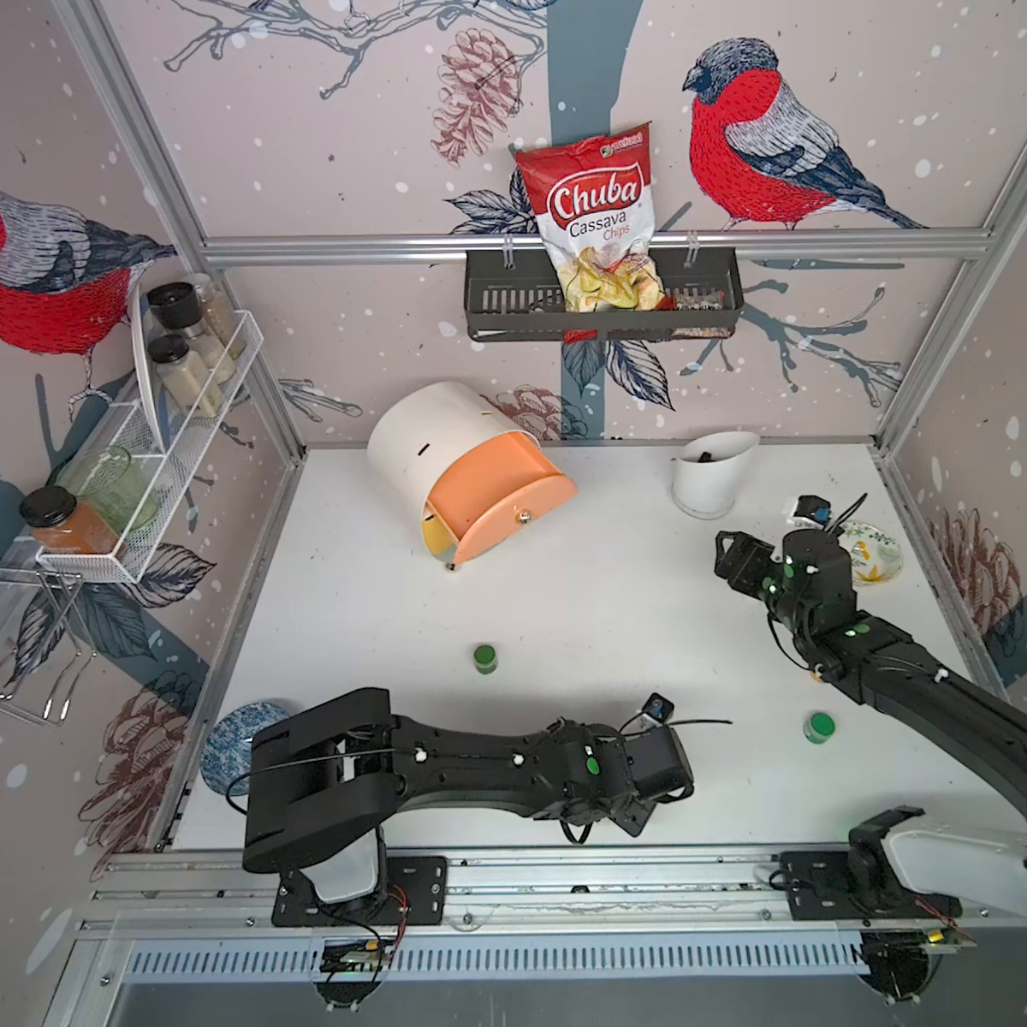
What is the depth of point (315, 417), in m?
1.216
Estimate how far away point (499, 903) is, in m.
0.737
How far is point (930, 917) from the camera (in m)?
0.717
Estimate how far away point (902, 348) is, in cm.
115.3
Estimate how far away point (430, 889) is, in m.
0.741
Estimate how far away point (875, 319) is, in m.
1.093
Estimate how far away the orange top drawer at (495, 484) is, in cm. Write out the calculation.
Physical size ≈ 13.8 cm
Endpoints: (471, 443), (519, 526)
Size in pixels = √((519 - 471)² + (526 - 443)²) = 96 px
Focal length ≈ 620 px
Distance = focal length × physical size / size in pixels = 620 × 13.8 / 96 = 89.1 cm
